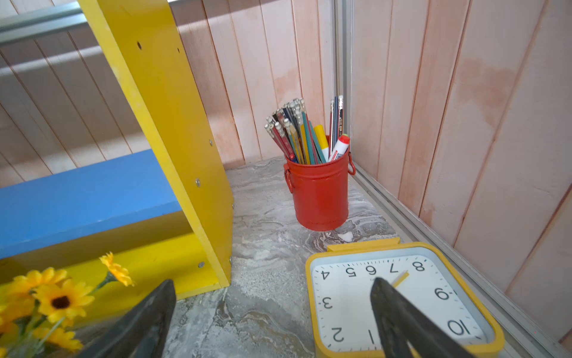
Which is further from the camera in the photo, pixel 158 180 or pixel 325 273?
pixel 158 180

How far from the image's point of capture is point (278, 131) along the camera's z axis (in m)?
0.253

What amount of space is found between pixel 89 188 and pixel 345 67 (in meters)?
0.540

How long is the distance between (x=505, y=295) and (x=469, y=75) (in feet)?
0.837

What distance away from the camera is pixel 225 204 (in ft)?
1.167

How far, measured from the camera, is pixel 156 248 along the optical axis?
0.351 metres

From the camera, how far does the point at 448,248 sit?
1.012ft

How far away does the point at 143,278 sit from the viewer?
30.6 cm

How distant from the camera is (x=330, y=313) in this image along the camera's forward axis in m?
0.199

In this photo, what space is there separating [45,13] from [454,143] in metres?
0.732

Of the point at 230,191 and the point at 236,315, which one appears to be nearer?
the point at 236,315

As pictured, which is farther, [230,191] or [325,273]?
[230,191]

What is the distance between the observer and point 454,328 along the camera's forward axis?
6.81 inches

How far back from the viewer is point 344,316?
19.7 cm

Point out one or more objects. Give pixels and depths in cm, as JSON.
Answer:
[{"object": "yellow square clock", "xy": [353, 303], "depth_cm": 20.4}, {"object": "red pencil cup", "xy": [320, 195], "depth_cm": 29.3}]

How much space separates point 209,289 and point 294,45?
0.494 m

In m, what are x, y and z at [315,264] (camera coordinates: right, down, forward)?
(0.050, 0.098, 0.241)

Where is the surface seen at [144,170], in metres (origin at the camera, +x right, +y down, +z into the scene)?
(-0.195, -0.009, 0.302)
